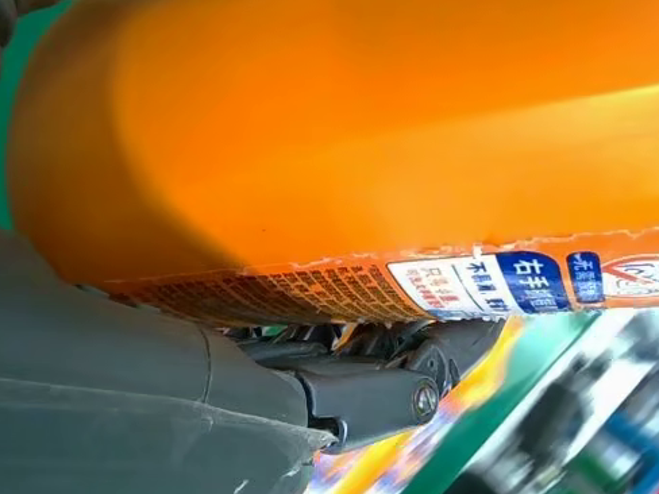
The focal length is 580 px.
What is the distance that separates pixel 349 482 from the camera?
0.407m

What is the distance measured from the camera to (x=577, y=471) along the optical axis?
7.905 feet

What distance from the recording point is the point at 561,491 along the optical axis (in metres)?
2.408

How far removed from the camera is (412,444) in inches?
17.75
